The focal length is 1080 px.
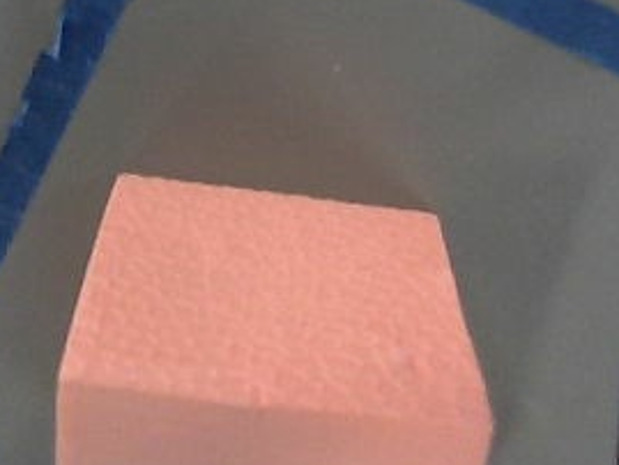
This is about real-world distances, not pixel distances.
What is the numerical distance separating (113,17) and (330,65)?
3.9cm

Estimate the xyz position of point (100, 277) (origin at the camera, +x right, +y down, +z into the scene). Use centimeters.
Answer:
(-3.2, 0.7, 16.4)

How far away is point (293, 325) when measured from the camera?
0.529 feet

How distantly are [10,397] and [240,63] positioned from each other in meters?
0.09

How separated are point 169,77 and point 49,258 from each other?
45 millimetres

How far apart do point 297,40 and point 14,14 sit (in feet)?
0.16

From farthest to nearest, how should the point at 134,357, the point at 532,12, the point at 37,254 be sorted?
the point at 37,254 > the point at 532,12 > the point at 134,357

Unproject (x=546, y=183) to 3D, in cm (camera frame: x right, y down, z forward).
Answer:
(4.2, -0.9, 19.8)

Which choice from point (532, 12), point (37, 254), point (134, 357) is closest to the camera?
point (134, 357)

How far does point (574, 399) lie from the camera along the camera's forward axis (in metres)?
0.22

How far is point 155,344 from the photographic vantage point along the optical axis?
0.15 meters

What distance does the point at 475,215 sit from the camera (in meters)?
0.20

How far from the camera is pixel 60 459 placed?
0.494ft

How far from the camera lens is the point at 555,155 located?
19.5 cm

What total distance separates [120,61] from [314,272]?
0.05 m

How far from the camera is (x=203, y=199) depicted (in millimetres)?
190

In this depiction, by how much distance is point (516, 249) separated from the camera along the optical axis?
0.672ft

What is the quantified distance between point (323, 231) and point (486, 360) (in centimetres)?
5.0

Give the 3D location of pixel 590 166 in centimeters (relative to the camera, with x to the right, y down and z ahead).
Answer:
(5.0, -1.2, 19.6)

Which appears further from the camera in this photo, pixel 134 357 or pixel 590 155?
pixel 590 155

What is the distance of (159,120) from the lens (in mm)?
192

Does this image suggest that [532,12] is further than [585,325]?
No
